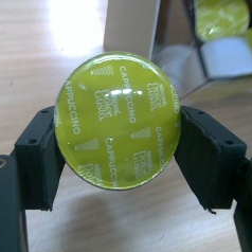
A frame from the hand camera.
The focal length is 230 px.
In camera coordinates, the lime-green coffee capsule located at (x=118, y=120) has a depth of 77 millimetres.
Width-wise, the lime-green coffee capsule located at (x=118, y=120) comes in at 45 millimetres.
